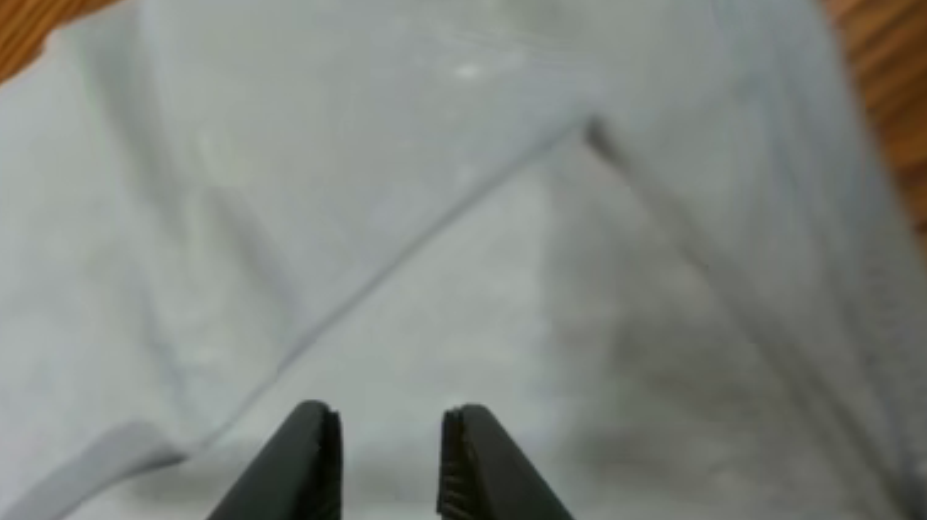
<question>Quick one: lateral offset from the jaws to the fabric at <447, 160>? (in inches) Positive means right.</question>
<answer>0.5</answer>
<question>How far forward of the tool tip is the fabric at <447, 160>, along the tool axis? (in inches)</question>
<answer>3.1</answer>
